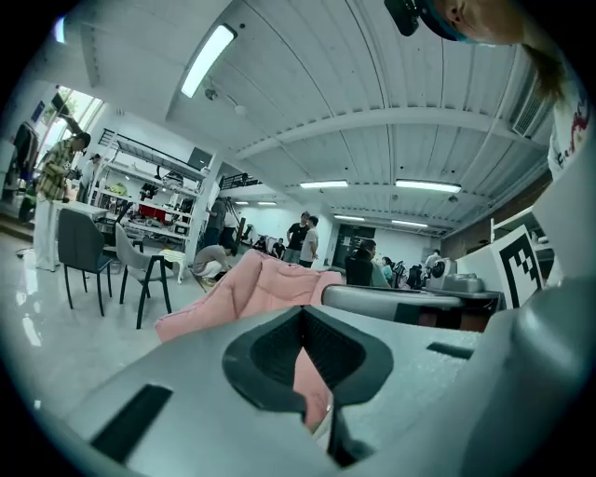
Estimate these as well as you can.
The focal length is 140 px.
Prompt: distance pixel (212, 121) and pixel (212, 231)
1) 3.63 meters 2) 8.91 meters 3) 2.31 meters 4) 5.68 meters
Response: 3)

Prompt: Checking: how far is pixel (393, 282) from my camera right now?
1) 0.89 meters 2) 3.16 meters 3) 1.67 meters
Response: 2)

Prompt: What's the range from the camera to pixel (212, 121)?
1) 3.46 meters 2) 2.04 meters
Response: 2)

Prompt: Order pixel (270, 170) and pixel (212, 231) by distance to the camera: which is closest?
1) pixel (212, 231) 2) pixel (270, 170)
Response: 1)

Prompt: Is it the case that pixel (244, 184) is closer to the camera than pixel (264, 290)?
1) Yes 2) No
Response: 2)

Prompt: depth from camera for pixel (261, 169)
1) 1.87 meters 2) 3.84 meters
Response: 2)

